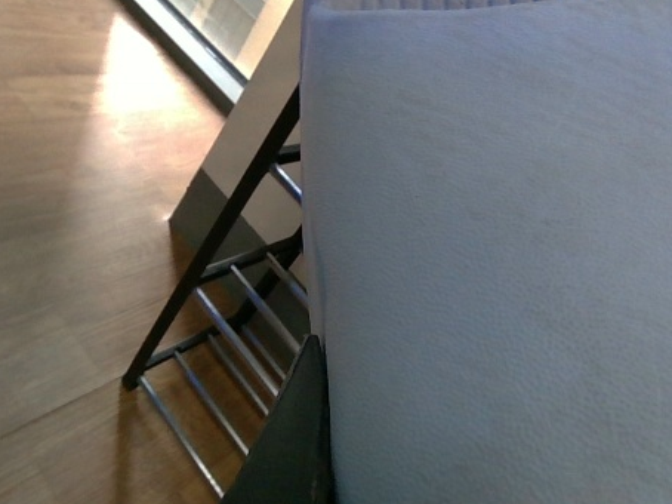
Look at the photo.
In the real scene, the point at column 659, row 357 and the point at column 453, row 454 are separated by 1.0 inches, point to point.
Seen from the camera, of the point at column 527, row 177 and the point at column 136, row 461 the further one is the point at column 136, row 461.
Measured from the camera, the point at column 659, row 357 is 2.6 inches away.
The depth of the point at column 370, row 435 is 2.8 inches.
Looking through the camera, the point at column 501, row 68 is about 3.4 inches away.
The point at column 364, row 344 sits 2.9 inches from the camera.
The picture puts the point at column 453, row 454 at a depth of 2.6 inches.
